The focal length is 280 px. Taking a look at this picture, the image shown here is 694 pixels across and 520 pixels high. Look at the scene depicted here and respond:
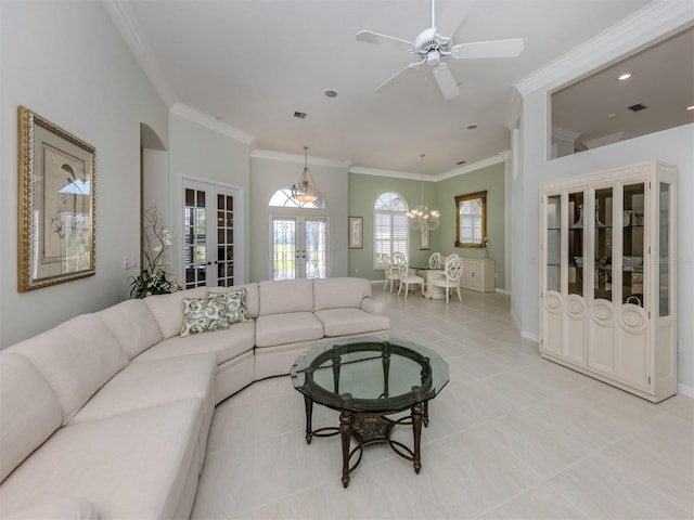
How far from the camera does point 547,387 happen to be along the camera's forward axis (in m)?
2.57

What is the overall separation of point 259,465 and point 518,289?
4222 mm

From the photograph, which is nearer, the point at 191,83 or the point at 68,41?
the point at 68,41

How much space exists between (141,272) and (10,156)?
1773mm

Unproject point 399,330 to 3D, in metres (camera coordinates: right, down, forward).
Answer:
(0.77, 1.04, 4.16)

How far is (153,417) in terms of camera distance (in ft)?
4.45

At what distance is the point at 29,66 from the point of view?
1.66 m

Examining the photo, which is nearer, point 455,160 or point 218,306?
point 218,306

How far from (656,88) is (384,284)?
6.24 metres

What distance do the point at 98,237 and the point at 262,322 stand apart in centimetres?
158

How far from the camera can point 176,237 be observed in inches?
172

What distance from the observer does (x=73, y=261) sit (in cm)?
205

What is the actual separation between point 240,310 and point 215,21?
278 centimetres

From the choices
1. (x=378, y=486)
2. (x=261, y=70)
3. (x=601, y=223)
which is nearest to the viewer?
(x=378, y=486)

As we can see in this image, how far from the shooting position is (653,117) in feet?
14.1

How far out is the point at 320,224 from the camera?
23.8ft

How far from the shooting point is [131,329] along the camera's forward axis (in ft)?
7.01

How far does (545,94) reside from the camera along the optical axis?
11.3ft

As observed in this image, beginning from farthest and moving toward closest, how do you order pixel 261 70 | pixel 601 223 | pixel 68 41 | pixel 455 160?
pixel 455 160, pixel 261 70, pixel 601 223, pixel 68 41

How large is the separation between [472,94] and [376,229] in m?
4.81

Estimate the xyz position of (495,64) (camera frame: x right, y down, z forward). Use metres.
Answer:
(1.71, -2.26, 3.27)

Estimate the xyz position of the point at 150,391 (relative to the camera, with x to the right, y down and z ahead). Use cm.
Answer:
(-111, 74, 160)

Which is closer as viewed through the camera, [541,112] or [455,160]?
[541,112]
